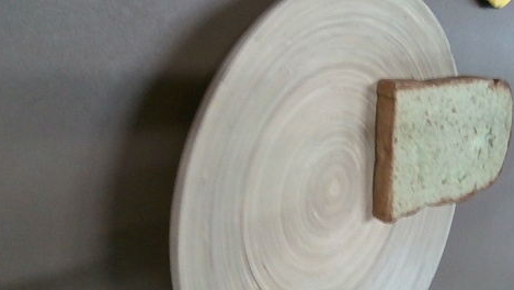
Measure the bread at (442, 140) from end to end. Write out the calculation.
Actual size ≈ 10.9 cm
Edge pixels: (442, 78), (442, 203)
Size in pixels = 203 − 78 = 125 px
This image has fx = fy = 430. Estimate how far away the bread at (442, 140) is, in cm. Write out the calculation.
Distance from the camera = focal length × actual size ÷ size in pixels = 430 × 10.9 ÷ 125 = 37.5 cm
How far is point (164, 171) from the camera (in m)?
0.243
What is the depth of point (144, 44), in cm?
22.1
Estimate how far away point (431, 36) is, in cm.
33.5
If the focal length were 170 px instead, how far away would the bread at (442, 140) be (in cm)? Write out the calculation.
Distance from the camera = focal length × actual size ÷ size in pixels = 170 × 10.9 ÷ 125 = 14.8 cm
